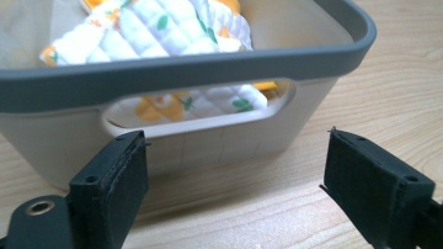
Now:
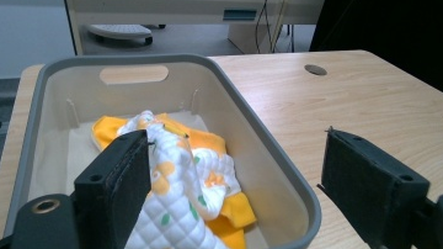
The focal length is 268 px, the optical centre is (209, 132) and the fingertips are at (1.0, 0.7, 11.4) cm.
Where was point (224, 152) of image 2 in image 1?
[239, 13]
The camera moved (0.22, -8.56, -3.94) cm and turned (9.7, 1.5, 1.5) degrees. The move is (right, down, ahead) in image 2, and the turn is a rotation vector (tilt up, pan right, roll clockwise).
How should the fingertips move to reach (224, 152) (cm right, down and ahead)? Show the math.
In image 1: (239, 13)
Lens distortion: small
With the camera's turn undone = (239, 13) rotated by (-9.7, -1.5, -1.5) degrees = (228, 64)
Parallax in y = 64 - 152 = -88 px
Pixels from centre = 64 - 132 = -68 px
Depth = (focal length × move down - pixels from centre × move ahead) / parallax = (268 × (-8.56) - (-68) × (-3.94)) / (-88) = (-2294.08 - 267.92) / (-88) = -2562 / (-88) = 29.1 cm
Right of the camera = (x - centre x) × depth / focal length = (224 - 209) × 29.1 / 268 = 1.6 cm
Down from the camera = (y - centre y) × depth / focal length = (152 - 132) × 29.1 / 268 = 2.2 cm
From the fingertips = (right, down, depth) - fingertips = (1.6, 2.2, 29.1) - (1.0, 0.7, 11.4) = (0.6, 1.5, 17.7) cm
Is that point where the fingertips would close? no
